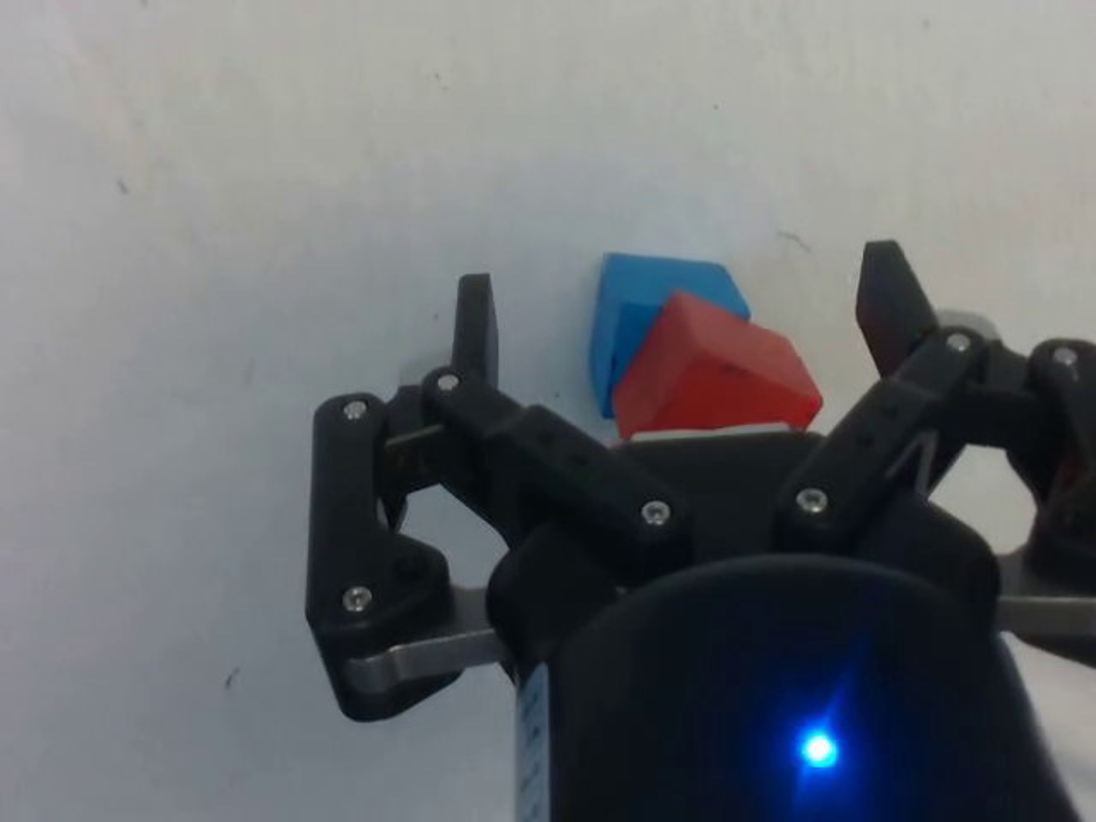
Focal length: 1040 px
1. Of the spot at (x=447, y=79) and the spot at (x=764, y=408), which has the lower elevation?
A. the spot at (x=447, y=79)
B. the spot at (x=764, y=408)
A
